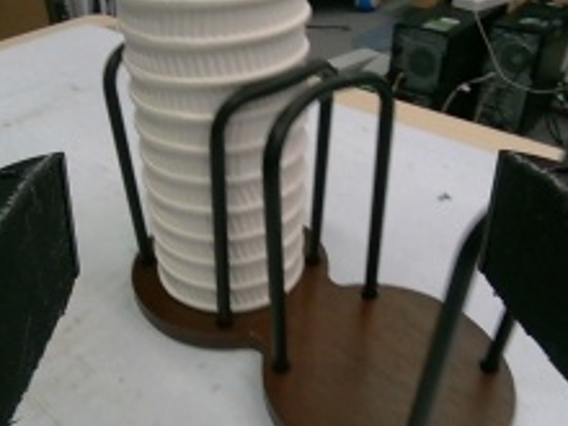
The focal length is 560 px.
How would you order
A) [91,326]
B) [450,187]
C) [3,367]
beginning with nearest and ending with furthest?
[3,367] < [91,326] < [450,187]

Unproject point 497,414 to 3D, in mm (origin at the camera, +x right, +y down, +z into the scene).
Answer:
(85, 81, 233)

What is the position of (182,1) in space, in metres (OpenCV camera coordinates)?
(-0.035, -0.072, 0.190)

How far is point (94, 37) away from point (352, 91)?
32.4 cm

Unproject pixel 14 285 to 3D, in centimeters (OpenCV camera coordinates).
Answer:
(-4.0, 1.1, 8.0)

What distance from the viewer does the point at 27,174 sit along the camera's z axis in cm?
8.9

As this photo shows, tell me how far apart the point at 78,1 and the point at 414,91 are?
1.246 m

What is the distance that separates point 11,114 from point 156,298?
29.7 cm

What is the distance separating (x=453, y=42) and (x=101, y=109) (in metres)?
1.278

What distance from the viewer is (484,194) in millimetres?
381

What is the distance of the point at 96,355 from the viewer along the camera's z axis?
0.875ft

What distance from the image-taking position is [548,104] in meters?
1.840

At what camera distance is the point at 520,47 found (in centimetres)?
160.8

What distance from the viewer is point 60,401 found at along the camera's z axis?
245 millimetres

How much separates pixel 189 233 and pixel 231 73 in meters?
0.078

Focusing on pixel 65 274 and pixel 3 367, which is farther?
pixel 65 274

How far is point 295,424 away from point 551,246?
0.532ft

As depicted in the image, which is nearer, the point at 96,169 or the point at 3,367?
the point at 3,367

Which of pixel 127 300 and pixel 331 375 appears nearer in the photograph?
pixel 331 375

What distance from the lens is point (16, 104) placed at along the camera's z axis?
49.9 cm

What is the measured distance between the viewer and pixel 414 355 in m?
0.257

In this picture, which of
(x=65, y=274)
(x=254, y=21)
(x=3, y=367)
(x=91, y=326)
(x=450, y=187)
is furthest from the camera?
(x=450, y=187)

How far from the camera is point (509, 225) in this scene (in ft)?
0.332
